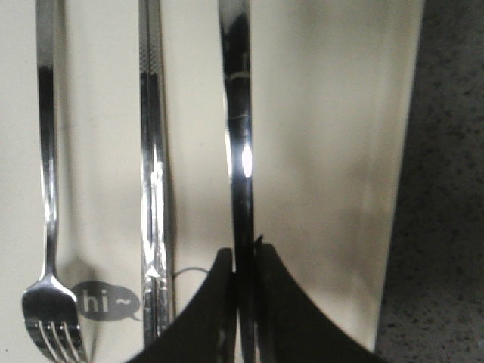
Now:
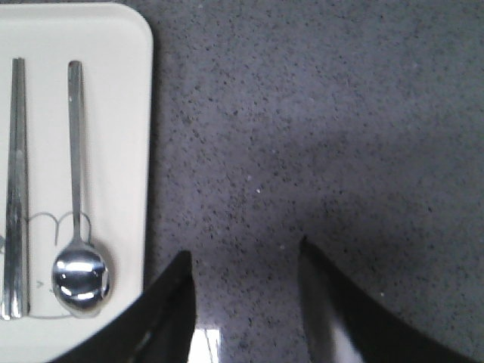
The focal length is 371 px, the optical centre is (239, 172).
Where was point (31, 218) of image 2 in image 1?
[178, 273]
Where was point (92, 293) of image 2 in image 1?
out of view
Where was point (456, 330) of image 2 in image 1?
out of view
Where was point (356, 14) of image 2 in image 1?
out of view
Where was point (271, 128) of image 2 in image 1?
out of view
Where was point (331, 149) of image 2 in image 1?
out of view
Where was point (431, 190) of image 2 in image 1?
out of view
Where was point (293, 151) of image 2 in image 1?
out of view
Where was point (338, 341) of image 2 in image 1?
on the gripper
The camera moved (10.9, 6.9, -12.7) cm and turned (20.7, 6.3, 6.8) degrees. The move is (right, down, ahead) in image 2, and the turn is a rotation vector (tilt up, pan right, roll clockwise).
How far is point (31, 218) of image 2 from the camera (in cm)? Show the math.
Match in image 1: (178, 273)
Lens distortion: small
With the camera's turn undone = (178, 273) rotated by (-20.7, -6.3, -6.8) degrees = (143, 458)
Parallax in y = 458 - 218 = 240 px
Pixels from centre = 458 - 172 = 286 px
Depth = (focal length * move down - pixels from centre * move ahead) / parallax = (371 * 6.9 - 286 * (-12.7)) / 240 = (2559.9 - (-3632.2)) / 240 = 6192.1 / 240 = 25.8 cm
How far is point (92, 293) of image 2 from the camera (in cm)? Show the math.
Match in image 1: out of view, so can't triangulate
Estimated depth ≈ 24.4 cm
